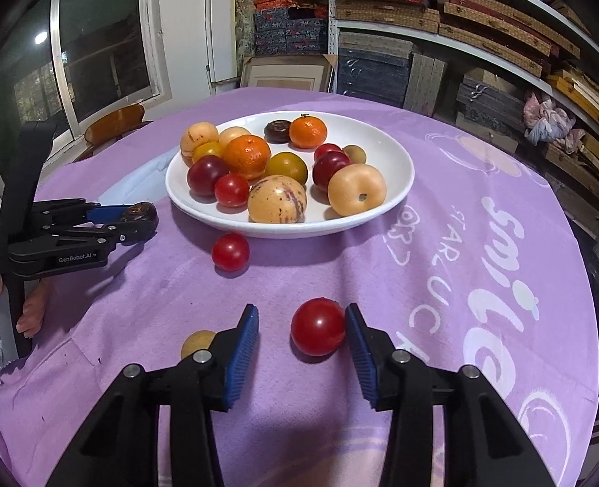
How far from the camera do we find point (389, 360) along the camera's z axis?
68mm

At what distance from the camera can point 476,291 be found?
0.511 ft

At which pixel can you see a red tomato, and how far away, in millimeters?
[318, 327], 117 millimeters

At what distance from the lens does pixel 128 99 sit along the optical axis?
0.940 metres

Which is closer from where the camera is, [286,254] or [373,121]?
[286,254]

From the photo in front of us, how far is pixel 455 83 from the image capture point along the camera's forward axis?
2.813 feet

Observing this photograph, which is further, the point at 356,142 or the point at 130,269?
the point at 356,142

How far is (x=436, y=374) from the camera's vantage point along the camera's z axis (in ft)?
0.206

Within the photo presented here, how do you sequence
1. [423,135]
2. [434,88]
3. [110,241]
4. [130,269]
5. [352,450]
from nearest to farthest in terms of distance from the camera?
[352,450], [110,241], [130,269], [423,135], [434,88]

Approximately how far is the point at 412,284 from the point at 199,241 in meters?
0.176

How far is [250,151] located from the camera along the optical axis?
21.7cm

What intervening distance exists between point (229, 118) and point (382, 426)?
1.701 ft

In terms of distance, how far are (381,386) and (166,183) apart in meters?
0.228

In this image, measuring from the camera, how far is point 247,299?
16.0cm

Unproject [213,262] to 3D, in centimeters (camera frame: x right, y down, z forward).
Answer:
(-6.8, 1.5, 18.2)

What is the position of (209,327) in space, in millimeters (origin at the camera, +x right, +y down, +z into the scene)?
(-60, 55, 145)

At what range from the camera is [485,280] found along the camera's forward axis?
163 mm

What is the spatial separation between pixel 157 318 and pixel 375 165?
259mm

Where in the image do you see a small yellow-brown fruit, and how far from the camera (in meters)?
(196, 342), 0.115 meters
